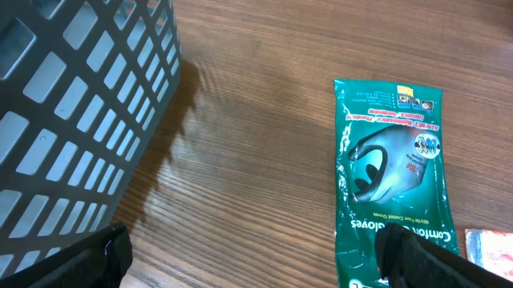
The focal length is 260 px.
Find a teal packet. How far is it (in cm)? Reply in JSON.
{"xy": [389, 165], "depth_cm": 30.1}
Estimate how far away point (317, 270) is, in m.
0.28
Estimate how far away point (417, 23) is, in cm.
39.4
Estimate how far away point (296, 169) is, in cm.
31.6
